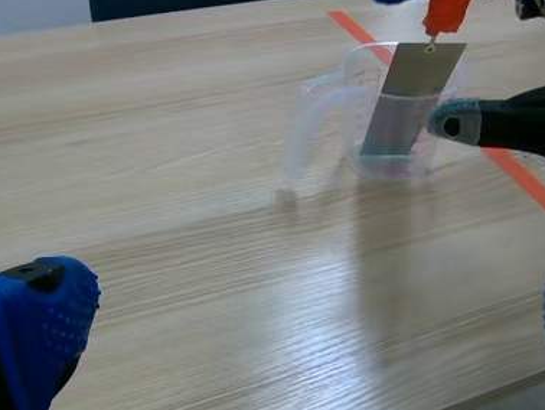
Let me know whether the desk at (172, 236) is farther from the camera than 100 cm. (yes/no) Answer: no
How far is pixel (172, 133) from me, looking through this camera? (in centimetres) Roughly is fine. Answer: approximately 52 cm
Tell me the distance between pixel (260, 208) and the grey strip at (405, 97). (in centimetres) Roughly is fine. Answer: approximately 13 cm
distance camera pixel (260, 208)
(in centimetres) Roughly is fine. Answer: approximately 44 cm
